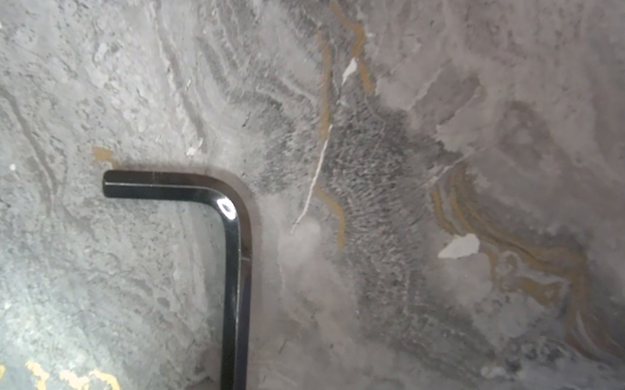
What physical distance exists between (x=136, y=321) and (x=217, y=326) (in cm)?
2.6

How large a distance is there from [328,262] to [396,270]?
0.071ft

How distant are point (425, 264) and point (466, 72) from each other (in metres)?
0.057

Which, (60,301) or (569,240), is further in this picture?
(569,240)

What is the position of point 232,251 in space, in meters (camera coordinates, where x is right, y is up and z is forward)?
(-0.025, -0.016, 0.110)

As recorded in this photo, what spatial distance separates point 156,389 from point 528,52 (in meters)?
0.153

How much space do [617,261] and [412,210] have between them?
6.5 cm

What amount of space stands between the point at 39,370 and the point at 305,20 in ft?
0.438

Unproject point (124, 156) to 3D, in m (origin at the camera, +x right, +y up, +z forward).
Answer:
(-0.058, 0.012, 0.103)

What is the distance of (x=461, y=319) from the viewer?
5.12 inches

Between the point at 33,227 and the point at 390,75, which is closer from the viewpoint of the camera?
the point at 33,227

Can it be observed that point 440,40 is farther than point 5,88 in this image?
Yes

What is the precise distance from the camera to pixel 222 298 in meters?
0.110

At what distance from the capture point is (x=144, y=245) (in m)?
0.104

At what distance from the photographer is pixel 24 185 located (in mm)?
94

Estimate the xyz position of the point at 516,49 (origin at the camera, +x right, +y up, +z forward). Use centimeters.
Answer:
(5.9, 4.1, 13.7)

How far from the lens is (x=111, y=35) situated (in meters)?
0.103

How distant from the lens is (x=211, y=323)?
10.9 centimetres

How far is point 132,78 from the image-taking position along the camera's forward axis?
0.343 feet

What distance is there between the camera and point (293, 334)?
11.5 centimetres

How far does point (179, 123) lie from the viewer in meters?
0.108
